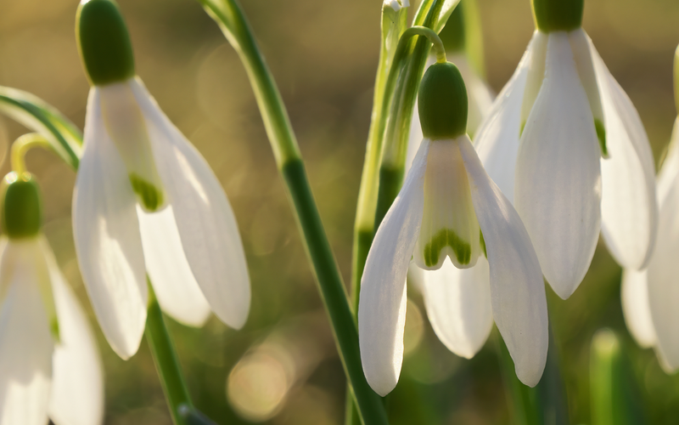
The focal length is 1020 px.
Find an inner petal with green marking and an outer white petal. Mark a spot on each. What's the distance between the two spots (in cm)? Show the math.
Inner petal with green marking: pixel (446, 212), depth ≈ 8.3 cm
Outer white petal: pixel (109, 238), depth ≈ 8.9 cm
Difference across the image ≈ 2.9 cm
Depth difference = 8.9 - 8.3 = 0.6 cm
Distance = sqrt(difference across the image^2 + depth difference^2) = sqrt(2.9^2 + 0.6^2) = 3.0 cm
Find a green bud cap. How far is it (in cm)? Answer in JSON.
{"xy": [442, 102], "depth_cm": 8.2}
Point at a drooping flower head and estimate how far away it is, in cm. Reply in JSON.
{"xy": [452, 233], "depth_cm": 8.3}
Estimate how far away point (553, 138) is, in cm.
8.2
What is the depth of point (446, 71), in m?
0.083
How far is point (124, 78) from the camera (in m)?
0.093
